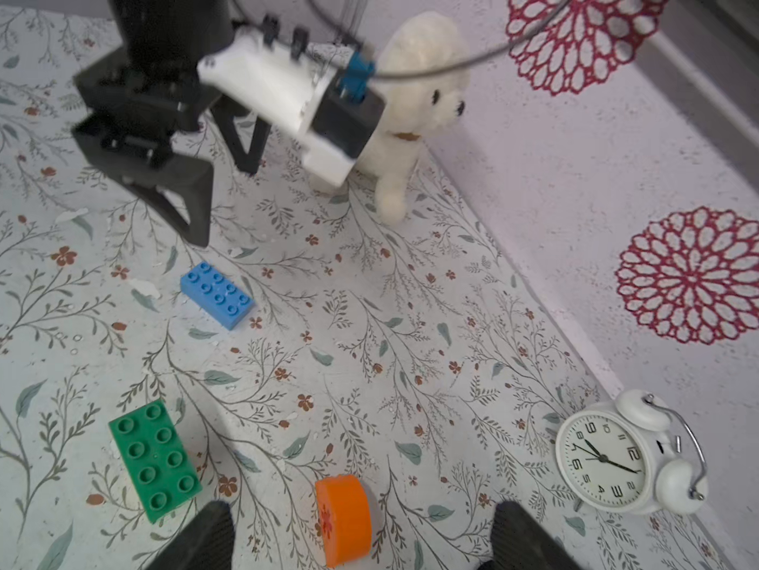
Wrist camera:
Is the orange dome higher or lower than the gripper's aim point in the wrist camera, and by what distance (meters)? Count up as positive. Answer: -0.183
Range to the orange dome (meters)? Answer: 0.292
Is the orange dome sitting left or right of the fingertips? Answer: left
